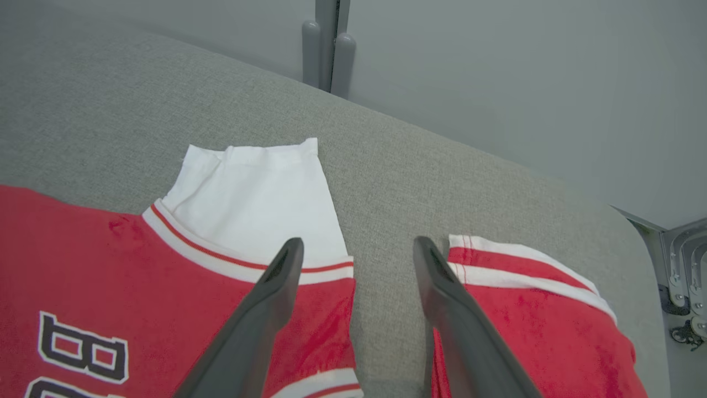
(1) Hey, which is nearer the camera, point (463,166) or point (374,310)?
Solution: Point (374,310).
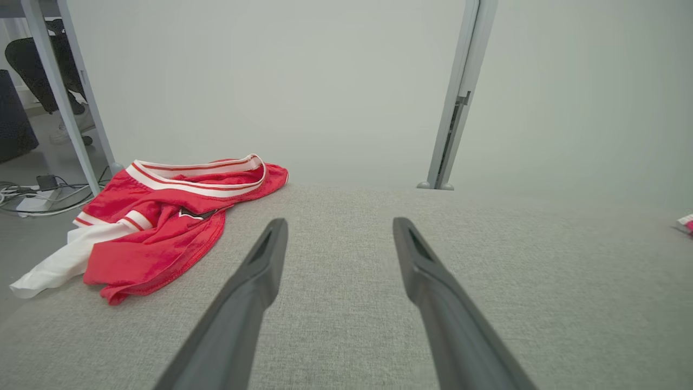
(2) Hey, which is nearer the camera, point (186,291) or point (145,56)?
Solution: Point (186,291).
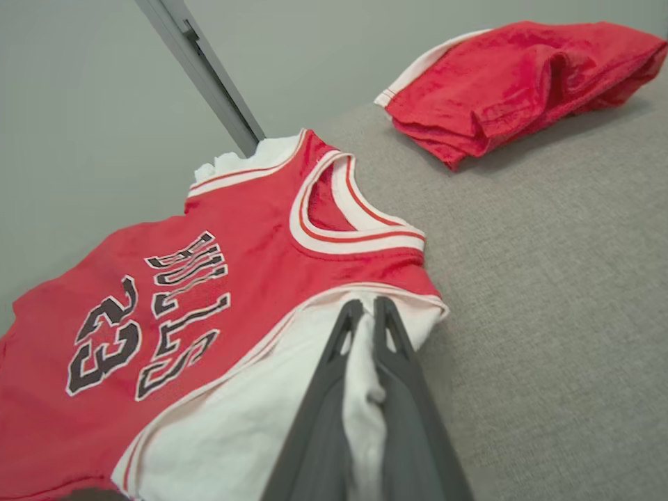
(3) Hey, which is nearer the camera, point (422,121) or point (456,297)?
Solution: Point (456,297).
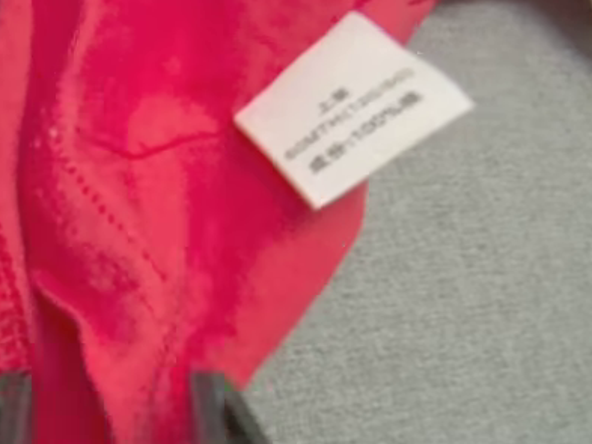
(4) Hey, which is nearer the camera, point (285,226) or point (419,164)?
Solution: Point (285,226).
